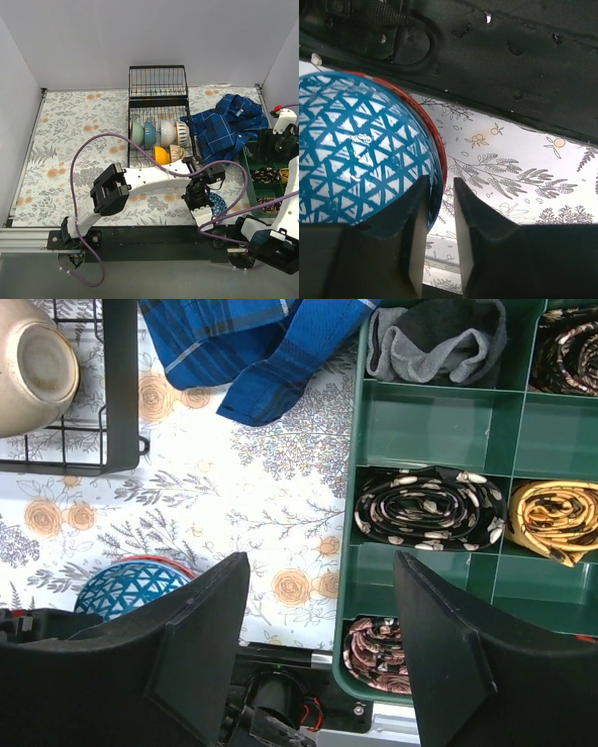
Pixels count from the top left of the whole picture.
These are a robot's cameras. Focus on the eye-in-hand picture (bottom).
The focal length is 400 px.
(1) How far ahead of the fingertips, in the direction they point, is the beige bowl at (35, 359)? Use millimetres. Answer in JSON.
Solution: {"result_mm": 184}
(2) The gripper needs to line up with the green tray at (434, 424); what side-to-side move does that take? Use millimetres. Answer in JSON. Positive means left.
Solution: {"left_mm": -97}
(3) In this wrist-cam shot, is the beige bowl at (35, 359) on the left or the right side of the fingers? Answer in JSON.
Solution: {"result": "left"}
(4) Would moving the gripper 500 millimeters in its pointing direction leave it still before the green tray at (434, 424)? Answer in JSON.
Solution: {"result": false}
